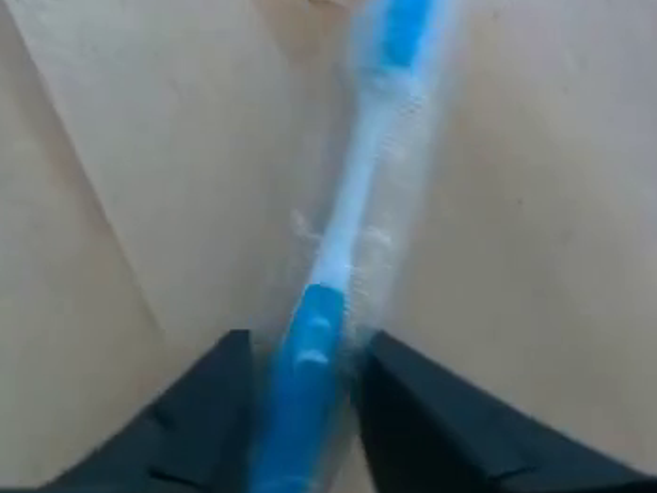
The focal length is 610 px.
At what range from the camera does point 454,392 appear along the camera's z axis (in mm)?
81

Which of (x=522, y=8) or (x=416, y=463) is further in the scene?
(x=522, y=8)

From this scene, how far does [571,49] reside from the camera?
101 millimetres

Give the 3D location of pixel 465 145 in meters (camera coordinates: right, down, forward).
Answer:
(0.021, -0.016, 0.099)

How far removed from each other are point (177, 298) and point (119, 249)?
12mm

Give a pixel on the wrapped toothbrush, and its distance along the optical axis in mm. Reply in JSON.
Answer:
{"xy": [364, 177], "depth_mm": 96}

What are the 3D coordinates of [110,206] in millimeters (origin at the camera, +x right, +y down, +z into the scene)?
(-35, -6, 95)

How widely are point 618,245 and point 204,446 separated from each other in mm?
69

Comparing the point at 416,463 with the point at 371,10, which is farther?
the point at 371,10

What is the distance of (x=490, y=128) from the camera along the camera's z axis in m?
0.099

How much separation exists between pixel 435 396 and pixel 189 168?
0.050 metres

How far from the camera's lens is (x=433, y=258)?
0.096 m

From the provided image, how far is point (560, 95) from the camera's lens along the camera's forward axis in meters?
0.100

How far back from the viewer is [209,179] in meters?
0.096

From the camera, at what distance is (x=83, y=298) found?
0.306ft

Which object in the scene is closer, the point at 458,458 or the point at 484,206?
the point at 458,458

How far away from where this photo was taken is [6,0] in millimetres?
96
